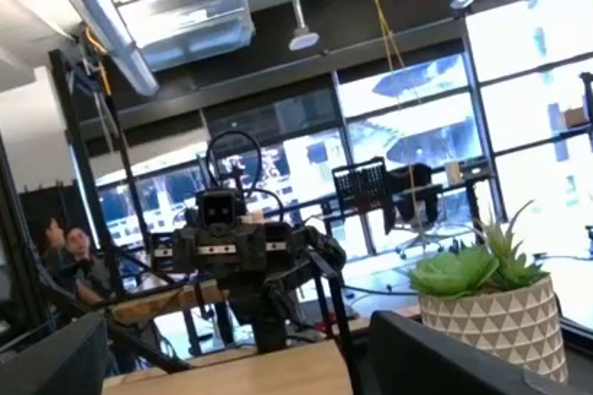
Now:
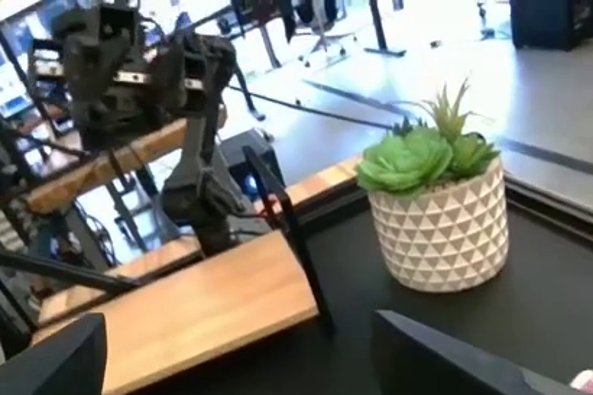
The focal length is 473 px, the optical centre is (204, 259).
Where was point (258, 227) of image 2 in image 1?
[313, 337]
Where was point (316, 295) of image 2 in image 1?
[355, 391]
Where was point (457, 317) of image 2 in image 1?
out of view
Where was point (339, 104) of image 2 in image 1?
hidden
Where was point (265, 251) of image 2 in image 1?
[315, 353]
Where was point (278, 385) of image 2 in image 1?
out of view
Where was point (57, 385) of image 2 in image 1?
on the gripper
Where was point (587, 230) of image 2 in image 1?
out of view
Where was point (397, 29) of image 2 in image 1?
hidden
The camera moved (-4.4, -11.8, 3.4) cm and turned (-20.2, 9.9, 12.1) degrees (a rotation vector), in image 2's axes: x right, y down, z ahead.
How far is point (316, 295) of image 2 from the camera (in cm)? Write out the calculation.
Same point in image 1: (355, 391)
Lens distortion: small
Corrected for the turn = (355, 391) rotated by (20.2, -9.9, -12.1) degrees = (272, 196)
Parallax in y = 196 - 295 = -99 px
Pixels from centre = 196 - 259 = -63 px
Depth = (focal length * move down - pixels from centre * move ahead) / parallax = (473 * (-11.8) - (-63) * 3.4) / (-99) = (-5581.4 - (-214.2)) / (-99) = -5367.2 / (-99) = 54.2 cm
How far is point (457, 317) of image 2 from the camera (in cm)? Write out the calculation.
Same point in image 1: out of view, so can't triangulate
Estimated depth ≈ 47.6 cm
